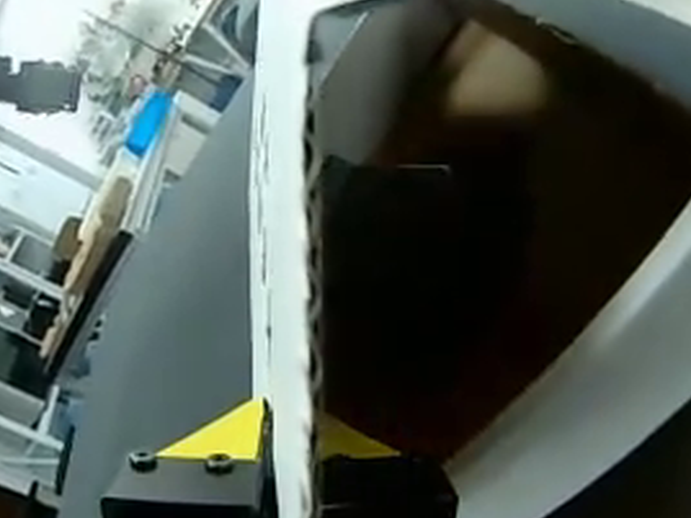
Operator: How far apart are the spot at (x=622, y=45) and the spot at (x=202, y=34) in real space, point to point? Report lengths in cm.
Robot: 448.5
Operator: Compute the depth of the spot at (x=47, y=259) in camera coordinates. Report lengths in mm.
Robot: 3572
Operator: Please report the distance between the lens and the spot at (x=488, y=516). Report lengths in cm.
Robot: 11.8
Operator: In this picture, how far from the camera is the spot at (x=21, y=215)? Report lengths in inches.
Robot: 136.3
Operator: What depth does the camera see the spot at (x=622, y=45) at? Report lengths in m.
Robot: 0.161
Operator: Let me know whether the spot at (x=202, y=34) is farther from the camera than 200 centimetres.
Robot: Yes
